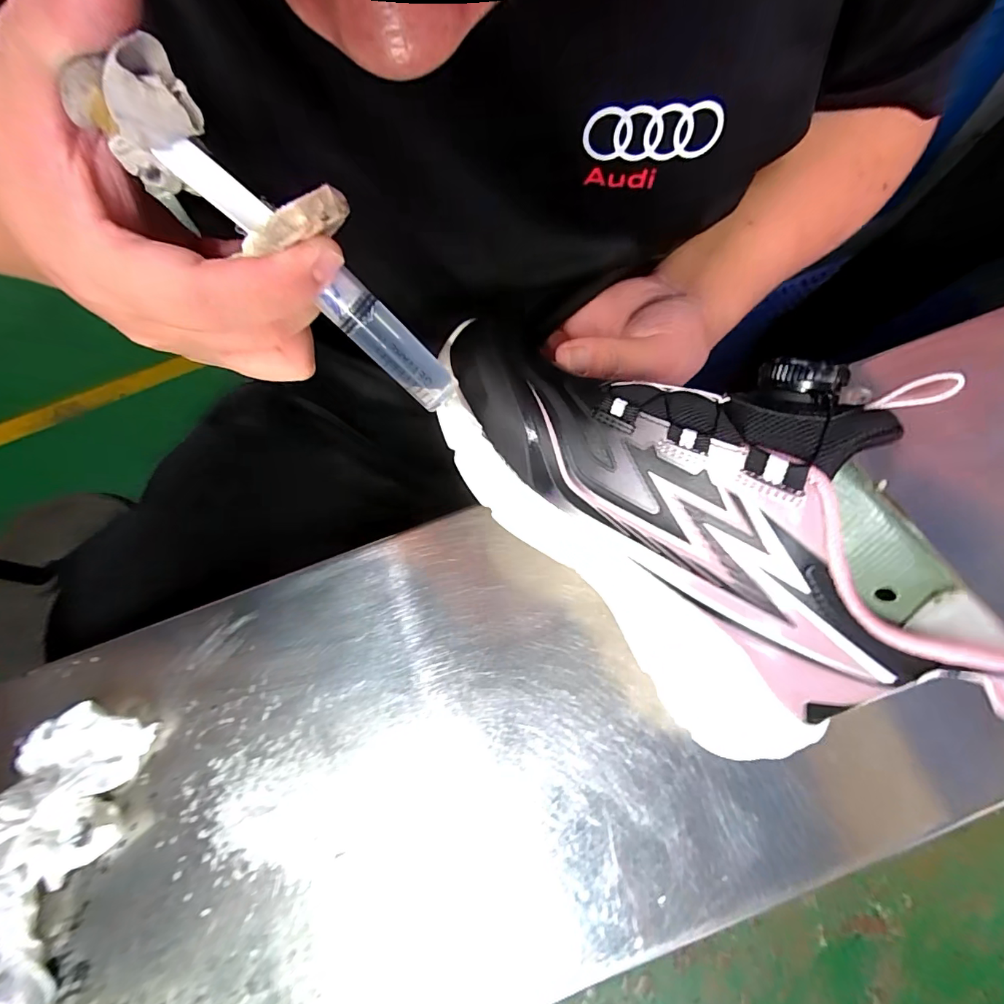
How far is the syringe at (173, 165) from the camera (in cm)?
15.3
